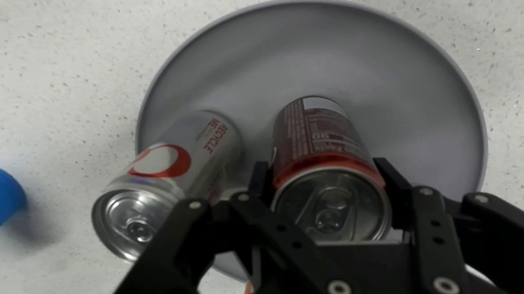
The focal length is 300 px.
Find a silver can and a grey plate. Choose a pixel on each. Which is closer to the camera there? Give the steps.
Silver can: at (179, 170), depth ≈ 15.7 cm
Grey plate: at (284, 51), depth ≈ 20.3 cm
Depths: 15.7 < 20.3
Closer to the camera: silver can
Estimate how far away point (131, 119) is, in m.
0.247
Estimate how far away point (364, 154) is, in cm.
14.9
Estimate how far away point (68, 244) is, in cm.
33.1
